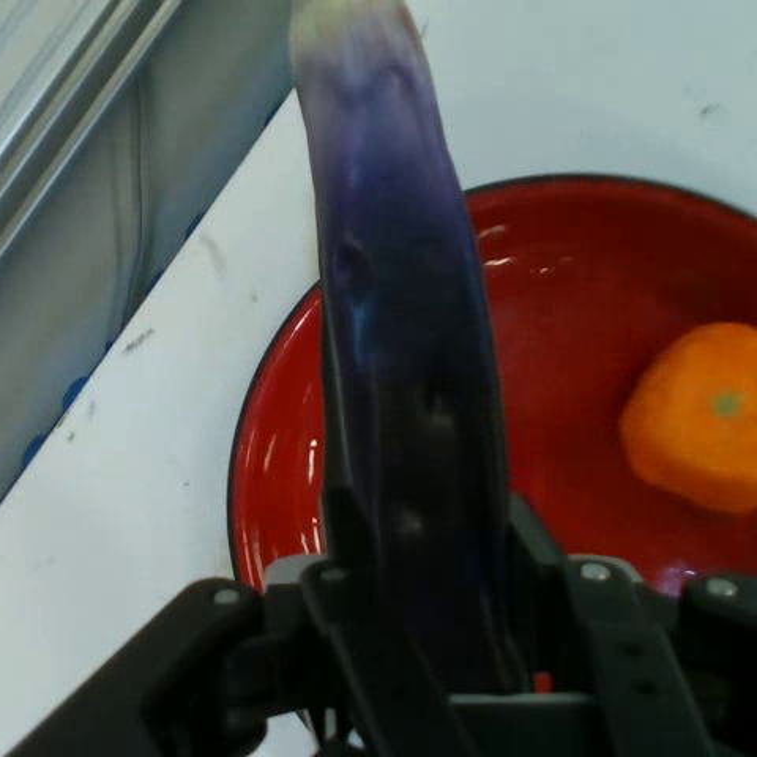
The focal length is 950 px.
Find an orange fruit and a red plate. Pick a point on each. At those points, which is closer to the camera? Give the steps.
Orange fruit: at (697, 417), depth ~ 31.8 cm
Red plate: at (568, 302), depth ~ 38.8 cm
Depths: 31.8 < 38.8
Closer to the camera: orange fruit
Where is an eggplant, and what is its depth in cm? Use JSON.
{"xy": [410, 363], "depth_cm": 15.7}
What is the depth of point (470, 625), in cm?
15.8
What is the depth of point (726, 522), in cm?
35.5
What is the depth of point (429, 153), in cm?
15.6
